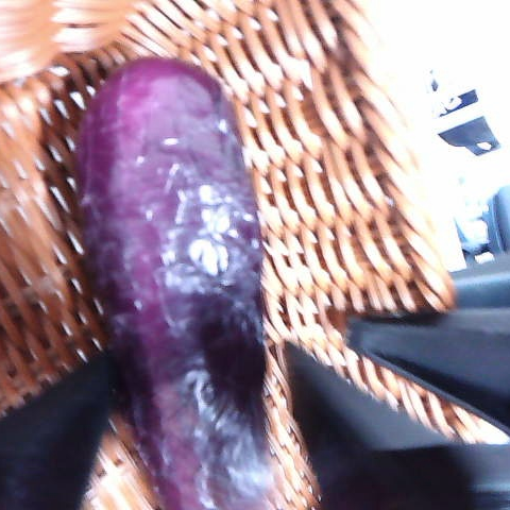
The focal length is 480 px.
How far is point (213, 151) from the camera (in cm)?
10.0
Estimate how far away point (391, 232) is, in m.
0.137
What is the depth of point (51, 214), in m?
0.129
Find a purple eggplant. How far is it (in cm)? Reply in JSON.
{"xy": [173, 243], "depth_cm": 9.6}
